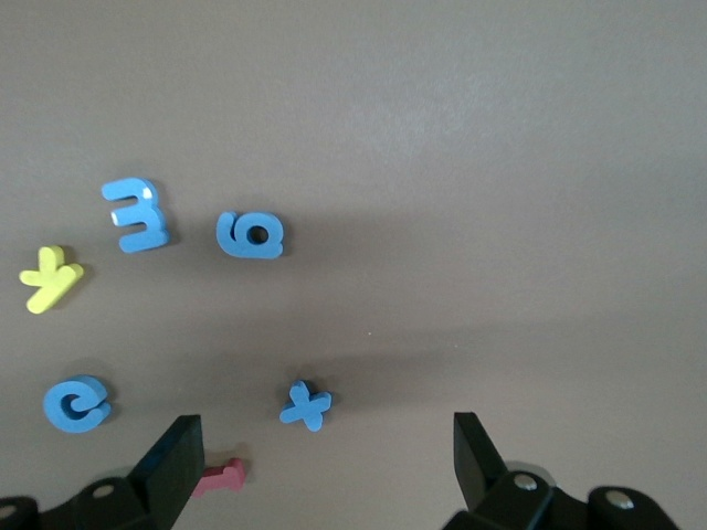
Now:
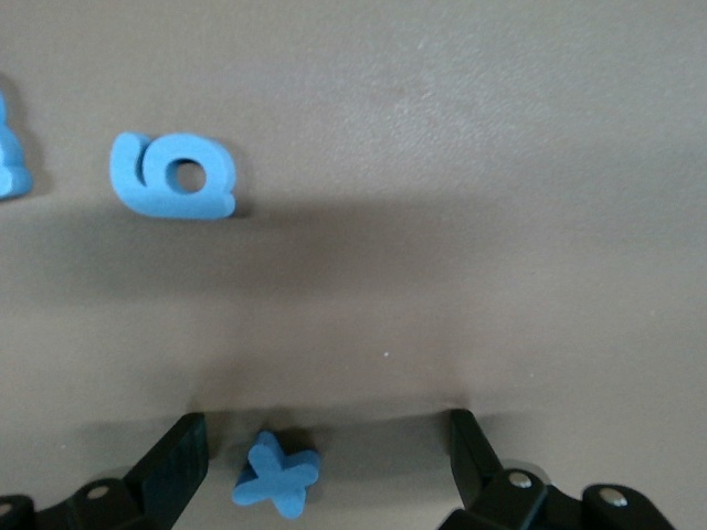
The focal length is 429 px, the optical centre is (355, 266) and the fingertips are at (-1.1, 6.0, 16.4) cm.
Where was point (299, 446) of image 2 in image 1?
[318, 389]
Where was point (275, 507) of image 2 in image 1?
[305, 424]
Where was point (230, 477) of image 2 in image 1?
[278, 406]
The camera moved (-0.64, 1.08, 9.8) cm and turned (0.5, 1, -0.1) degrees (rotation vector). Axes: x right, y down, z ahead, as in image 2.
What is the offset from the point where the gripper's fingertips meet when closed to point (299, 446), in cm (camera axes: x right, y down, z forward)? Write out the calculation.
In image 1: (318, 389)
Lens distortion: small
Corrected for the turn = (318, 389) rotated by (-0.5, -1, 0.1) degrees = (310, 393)
Shift in y = 393 - 446 = -53 px
Pixels from centre = 393 - 266 = 127 px
Depth = (focal length * move down - pixels from centre * move ahead) / shift = (429 * 1.08 - 127 * 9.8) / (-53) = (463.32 - 1244.6) / (-53) = -781.28 / (-53) = 14.7 cm
Right of the camera = (x - centre x) * depth / focal length = (299 - 355) * 14.7 / 429 = -1.9 cm
Down from the camera = (y - centre y) * depth / focal length = (446 - 266) * 14.7 / 429 = 6.2 cm
From the fingertips = (right, down, depth) - fingertips = (-1.9, 6.2, 14.7) - (-1.1, 6.0, 16.4) = (-0.8, 0.2, -1.7) cm
Is that point where the fingertips would close? yes
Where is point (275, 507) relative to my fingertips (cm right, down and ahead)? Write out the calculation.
In image 1: (305, 424)
Lens distortion: small
Corrected for the turn = (305, 424) rotated by (-0.5, -1, 0.1) degrees = (297, 429)
Shift in y = 429 - 507 = -78 px
Pixels from centre = 429 - 266 = 163 px
Depth = (focal length * move down - pixels from centre * move ahead) / shift = (429 * 1.08 - 163 * 9.8) / (-78) = (463.32 - 1597.4) / (-78) = -1134.08 / (-78) = 14.5 cm
Right of the camera = (x - centre x) * depth / focal length = (275 - 355) * 14.5 / 429 = -2.7 cm
Down from the camera = (y - centre y) * depth / focal length = (507 - 266) * 14.5 / 429 = 8.1 cm
From the fingertips = (right, down, depth) - fingertips = (-2.7, 8.1, 14.5) - (-1.1, 6.0, 16.4) = (-1.6, 2.1, -1.9) cm
Is that point where the fingertips would close? no
